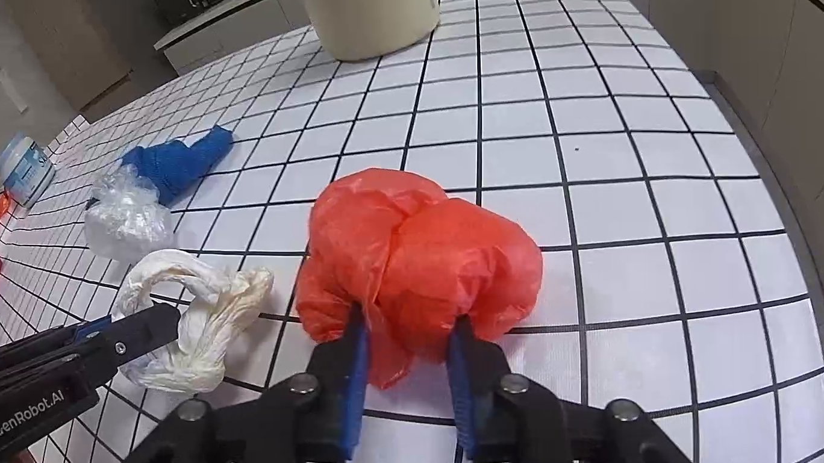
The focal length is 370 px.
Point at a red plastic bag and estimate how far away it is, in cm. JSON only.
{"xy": [419, 261], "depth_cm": 10.9}
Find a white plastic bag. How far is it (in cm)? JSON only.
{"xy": [196, 308], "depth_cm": 14.4}
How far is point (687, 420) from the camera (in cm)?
8.9
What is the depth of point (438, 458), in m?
0.113
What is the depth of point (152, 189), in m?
0.235
